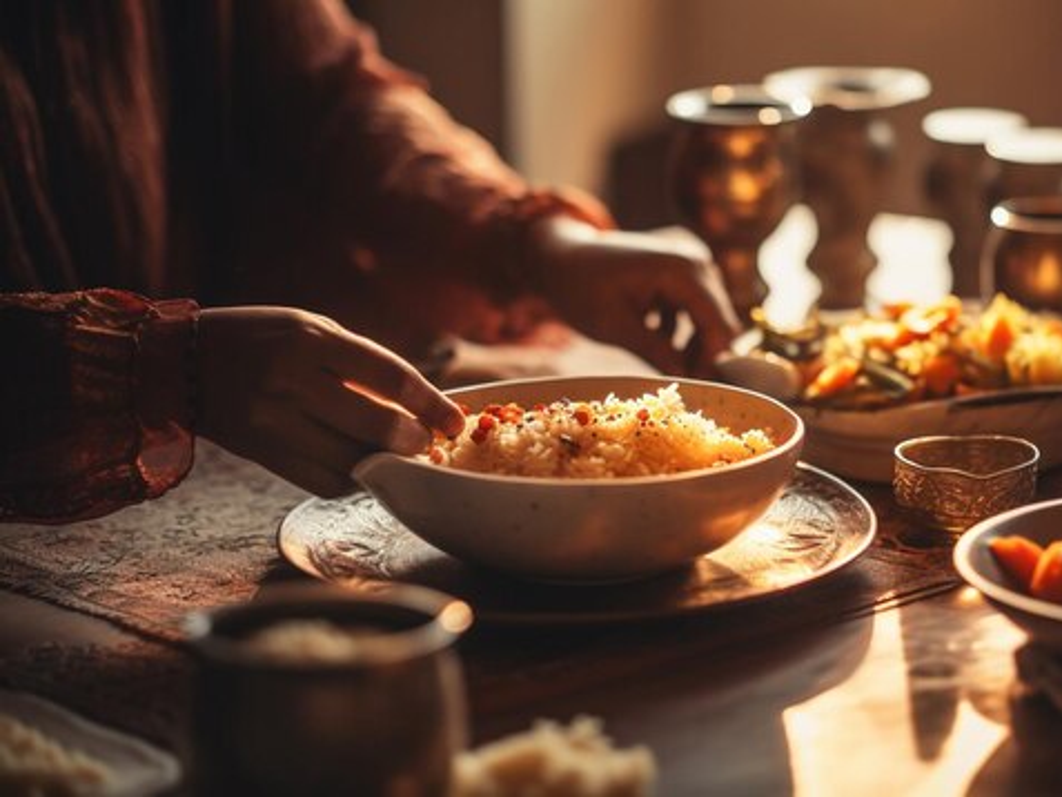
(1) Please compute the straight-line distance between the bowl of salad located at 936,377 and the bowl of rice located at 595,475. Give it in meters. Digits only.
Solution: 0.27
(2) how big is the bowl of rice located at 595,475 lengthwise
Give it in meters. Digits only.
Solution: 0.19
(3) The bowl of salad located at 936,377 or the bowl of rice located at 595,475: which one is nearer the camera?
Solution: bowl of rice
